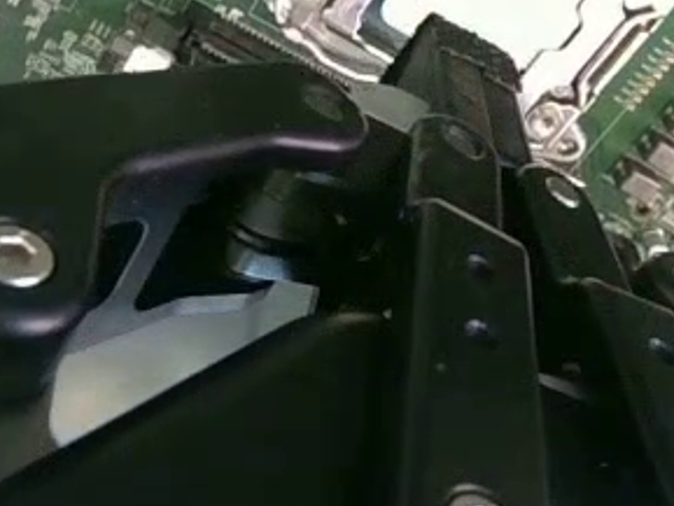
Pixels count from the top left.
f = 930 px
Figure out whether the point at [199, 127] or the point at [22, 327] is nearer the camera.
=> The point at [22, 327].
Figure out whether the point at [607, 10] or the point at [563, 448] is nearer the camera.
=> The point at [563, 448].
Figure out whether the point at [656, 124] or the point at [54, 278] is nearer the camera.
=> The point at [54, 278].
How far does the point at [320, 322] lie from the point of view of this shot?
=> 8.9 cm.
